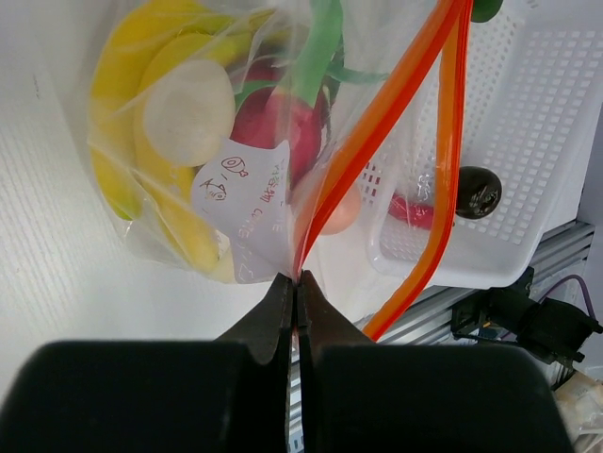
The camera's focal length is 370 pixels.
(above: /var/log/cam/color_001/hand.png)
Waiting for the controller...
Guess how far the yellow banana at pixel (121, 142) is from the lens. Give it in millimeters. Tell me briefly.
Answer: Roughly 247 mm from the viewpoint.
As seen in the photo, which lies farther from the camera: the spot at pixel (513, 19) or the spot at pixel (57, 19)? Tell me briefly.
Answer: I think the spot at pixel (513, 19).
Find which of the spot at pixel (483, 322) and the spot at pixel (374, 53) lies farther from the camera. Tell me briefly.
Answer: The spot at pixel (483, 322) lies farther out.
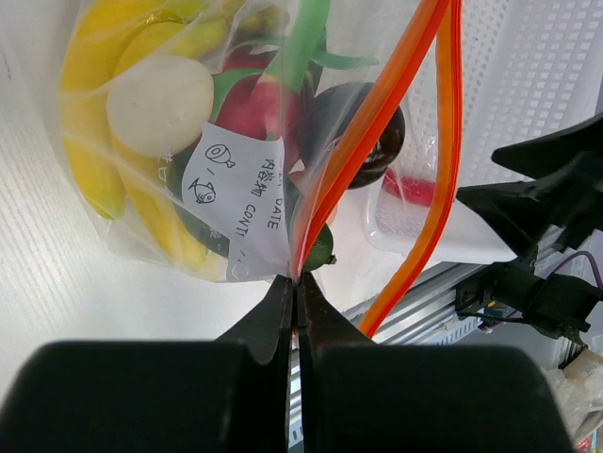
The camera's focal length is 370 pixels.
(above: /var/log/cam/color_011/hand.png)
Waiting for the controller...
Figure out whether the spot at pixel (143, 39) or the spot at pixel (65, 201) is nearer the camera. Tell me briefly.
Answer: The spot at pixel (143, 39), by the look of it.
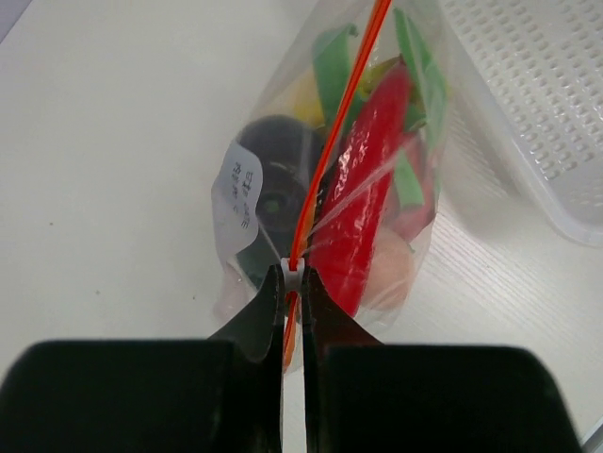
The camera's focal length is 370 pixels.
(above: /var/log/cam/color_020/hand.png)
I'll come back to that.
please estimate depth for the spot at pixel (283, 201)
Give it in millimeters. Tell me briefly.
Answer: Estimated at 187 mm.
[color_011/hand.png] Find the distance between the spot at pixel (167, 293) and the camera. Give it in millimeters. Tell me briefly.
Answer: The spot at pixel (167, 293) sits about 332 mm away.
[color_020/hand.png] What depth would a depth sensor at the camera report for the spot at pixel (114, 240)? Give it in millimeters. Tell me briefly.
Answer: Somewhere near 376 mm.
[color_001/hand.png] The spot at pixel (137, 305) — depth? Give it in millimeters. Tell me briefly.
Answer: Depth: 322 mm.
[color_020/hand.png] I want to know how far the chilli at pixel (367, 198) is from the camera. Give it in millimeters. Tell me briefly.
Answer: Approximately 173 mm.
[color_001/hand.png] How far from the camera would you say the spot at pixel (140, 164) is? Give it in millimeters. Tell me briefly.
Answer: About 244 mm.
